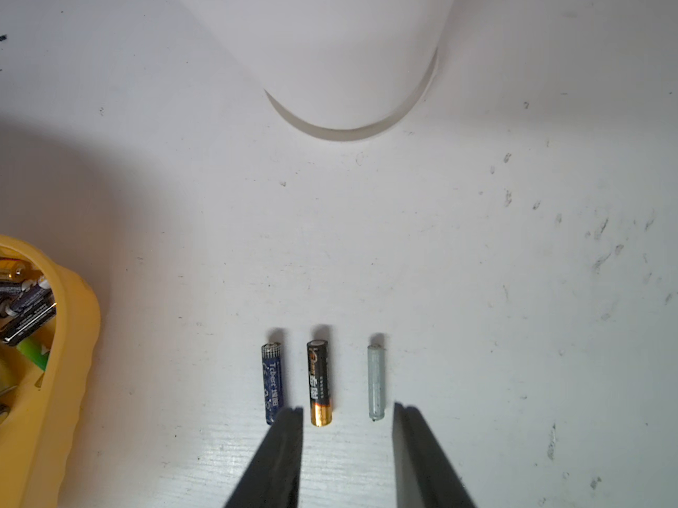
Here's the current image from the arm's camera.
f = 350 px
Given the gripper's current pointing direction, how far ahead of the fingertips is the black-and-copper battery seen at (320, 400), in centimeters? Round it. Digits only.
9
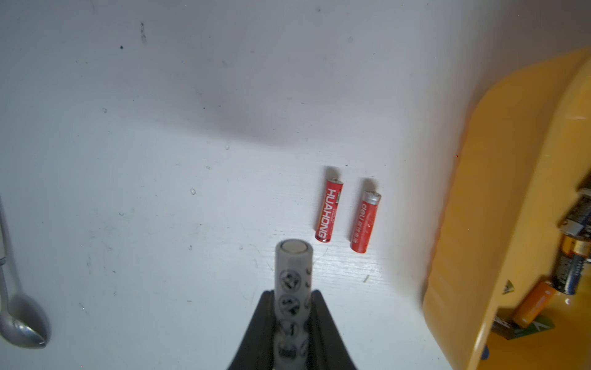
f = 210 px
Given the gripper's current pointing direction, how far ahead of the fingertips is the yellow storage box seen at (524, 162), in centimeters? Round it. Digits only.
4
